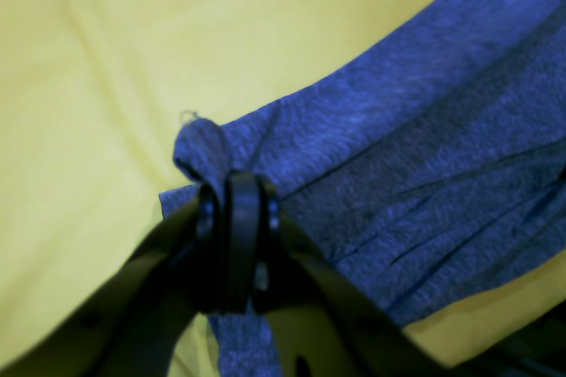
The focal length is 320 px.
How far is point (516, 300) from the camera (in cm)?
24.3
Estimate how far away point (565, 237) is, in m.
0.237
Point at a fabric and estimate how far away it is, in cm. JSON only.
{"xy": [432, 156], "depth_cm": 22.1}
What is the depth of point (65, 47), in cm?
19.9
